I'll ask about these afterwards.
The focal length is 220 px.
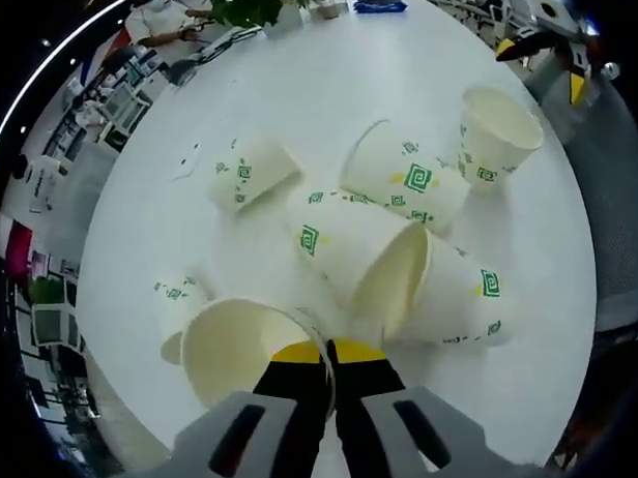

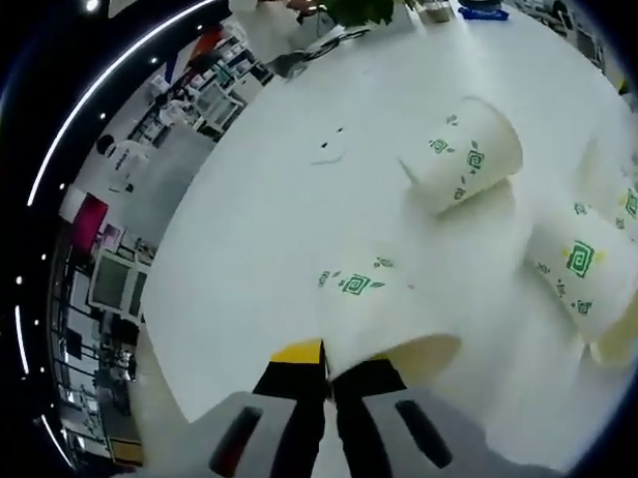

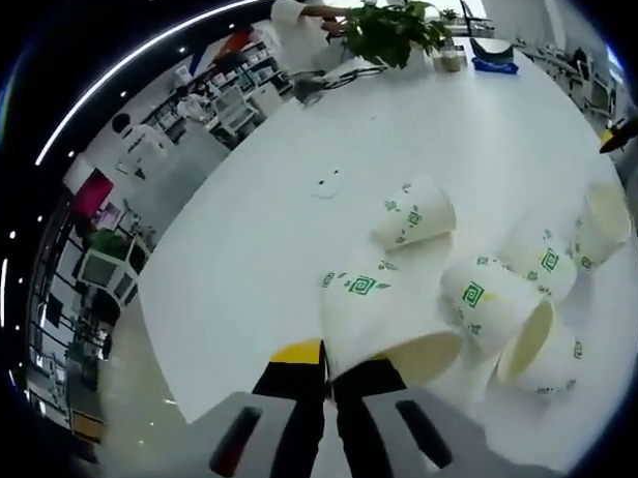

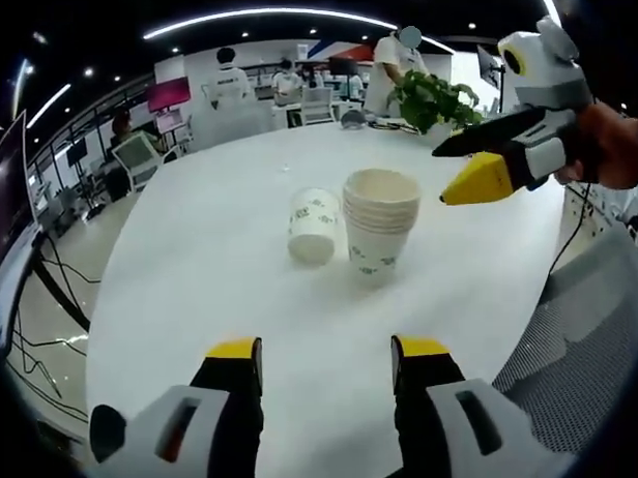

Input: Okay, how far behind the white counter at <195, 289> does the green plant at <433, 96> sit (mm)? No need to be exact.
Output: 324 mm more distance.
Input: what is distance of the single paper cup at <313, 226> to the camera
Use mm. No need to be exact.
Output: It's 251 mm away.
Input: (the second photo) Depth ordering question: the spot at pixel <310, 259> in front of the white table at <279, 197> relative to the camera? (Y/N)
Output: Y
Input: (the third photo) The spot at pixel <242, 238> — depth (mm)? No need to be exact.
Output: Roughly 401 mm from the viewpoint.
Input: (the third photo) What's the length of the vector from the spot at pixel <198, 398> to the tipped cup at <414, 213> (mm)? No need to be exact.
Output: That's roughly 394 mm.
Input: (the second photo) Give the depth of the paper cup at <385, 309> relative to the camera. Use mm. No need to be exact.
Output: About 85 mm.
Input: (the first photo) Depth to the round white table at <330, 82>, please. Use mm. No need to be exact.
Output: It's roughly 278 mm from the lens.
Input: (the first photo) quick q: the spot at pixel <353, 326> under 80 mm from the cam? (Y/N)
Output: N
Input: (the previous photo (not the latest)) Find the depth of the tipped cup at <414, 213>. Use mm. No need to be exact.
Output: 199 mm, roughly.
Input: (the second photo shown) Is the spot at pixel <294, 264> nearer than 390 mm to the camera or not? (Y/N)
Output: Y
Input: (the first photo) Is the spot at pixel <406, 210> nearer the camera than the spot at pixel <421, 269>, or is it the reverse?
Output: the spot at pixel <421, 269>
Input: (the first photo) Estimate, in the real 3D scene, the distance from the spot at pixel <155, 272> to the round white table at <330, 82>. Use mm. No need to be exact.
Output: Around 386 mm.
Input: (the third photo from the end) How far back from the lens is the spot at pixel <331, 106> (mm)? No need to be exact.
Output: It's about 351 mm away.
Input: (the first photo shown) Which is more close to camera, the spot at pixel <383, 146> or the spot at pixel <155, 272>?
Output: The spot at pixel <383, 146>, by the look of it.
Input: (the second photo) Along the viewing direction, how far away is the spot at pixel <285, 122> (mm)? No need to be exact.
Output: Close to 424 mm.
